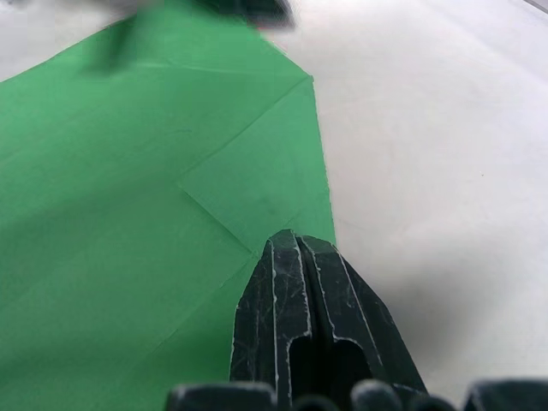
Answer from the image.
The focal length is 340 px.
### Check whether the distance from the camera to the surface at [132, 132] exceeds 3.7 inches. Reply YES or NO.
YES

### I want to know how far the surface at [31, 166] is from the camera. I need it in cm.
11.6 centimetres

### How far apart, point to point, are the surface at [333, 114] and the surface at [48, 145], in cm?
11.0 centimetres

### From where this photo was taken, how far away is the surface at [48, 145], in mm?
120 millimetres

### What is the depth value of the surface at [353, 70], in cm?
15.4 centimetres

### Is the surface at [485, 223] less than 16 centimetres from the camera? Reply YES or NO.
YES

